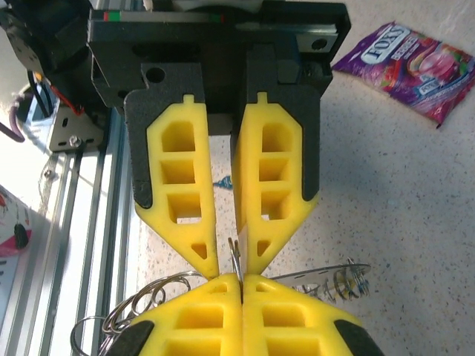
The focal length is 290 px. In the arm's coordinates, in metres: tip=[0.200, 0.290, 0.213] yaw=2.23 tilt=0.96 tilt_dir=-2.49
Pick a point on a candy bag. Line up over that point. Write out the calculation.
Candy bag: at (427, 74)
Going straight down, the gripper lands at: (243, 322)
Gap right in the picture ≈ 0.243 m
Gap up in the picture ≈ 0.284 m
Picture right, in the arm's axes = (cos(yaw), sin(yaw)) = (cos(2.23), sin(2.23)) = (-0.612, 0.790)
Picture up, in the arm's axes = (-sin(yaw), cos(yaw)) = (-0.790, -0.612)
Move = gap right * picture right + gap up * picture up = 0.243 * (-0.612, 0.790) + 0.284 * (-0.790, -0.612) = (-0.373, 0.018) m
Target = tip + move = (0.200, 0.290) + (-0.373, 0.018) = (-0.173, 0.308) m
Length of the move = sqrt((-0.373)^2 + 0.018^2) = 0.373 m
Lined up to begin with (within 0.02 m)? 0.373 >= 0.02, so no
